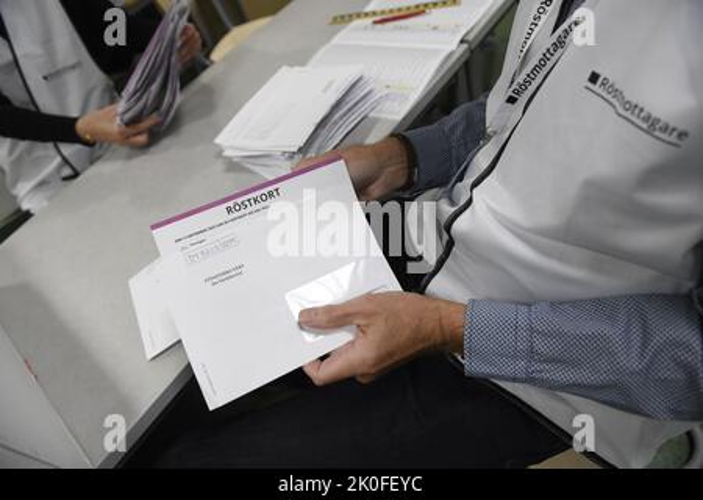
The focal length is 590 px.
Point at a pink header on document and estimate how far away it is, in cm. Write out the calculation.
Location: (244, 192)
Edges: (152, 228), (341, 157)
Apparent size = sqrt((341 - 152)**2 + (228 - 157)**2) = 202 px
True size ~ 20.0 cm
Distance = focal length * true size / apparent size = 590 * 20.0 / 202 = 58.4 cm
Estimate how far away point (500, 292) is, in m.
0.583
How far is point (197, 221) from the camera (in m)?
0.560
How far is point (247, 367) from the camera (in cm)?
55.8
